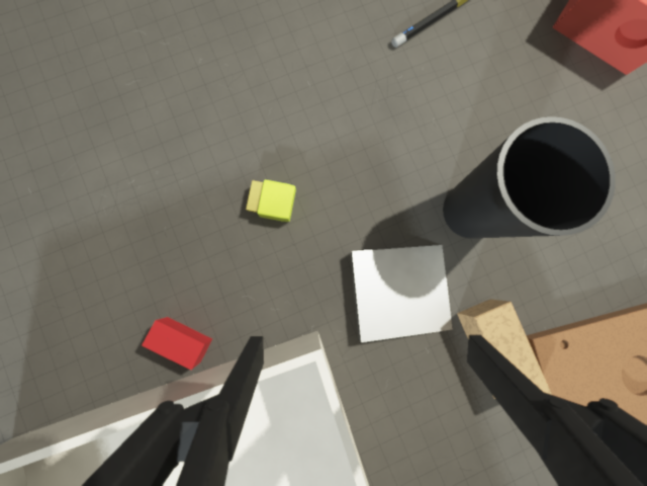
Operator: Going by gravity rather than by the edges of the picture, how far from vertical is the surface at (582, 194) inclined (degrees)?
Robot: Approx. 6°.
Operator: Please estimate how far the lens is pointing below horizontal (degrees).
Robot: Approx. 84°.
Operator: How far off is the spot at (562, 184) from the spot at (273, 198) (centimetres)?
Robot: Approx. 19.7 cm.
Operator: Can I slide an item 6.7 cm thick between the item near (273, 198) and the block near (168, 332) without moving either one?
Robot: Yes.
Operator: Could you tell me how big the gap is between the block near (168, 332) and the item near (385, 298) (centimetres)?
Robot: Approx. 11.4 cm.
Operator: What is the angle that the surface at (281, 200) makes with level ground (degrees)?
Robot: Approx. 1°.
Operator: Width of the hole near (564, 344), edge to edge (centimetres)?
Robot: Approx. 0.7 cm.
